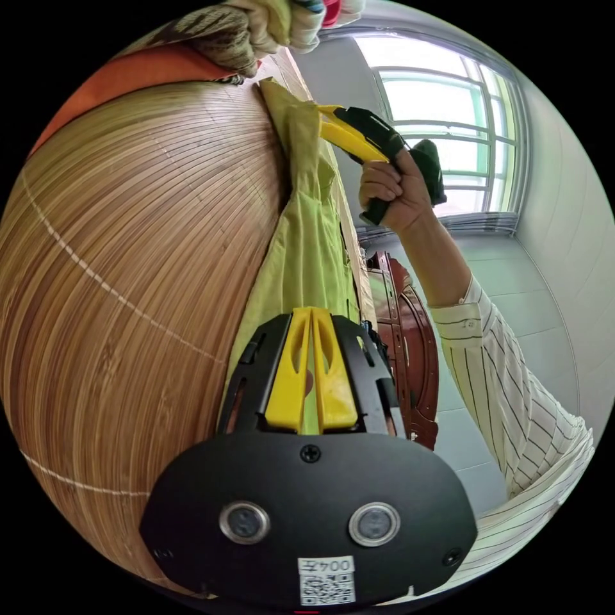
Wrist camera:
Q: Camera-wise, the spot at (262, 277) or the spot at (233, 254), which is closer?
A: The spot at (233, 254)
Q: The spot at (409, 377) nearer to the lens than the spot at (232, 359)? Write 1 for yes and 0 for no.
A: 0
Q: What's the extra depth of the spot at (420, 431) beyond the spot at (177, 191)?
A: 96.4 cm
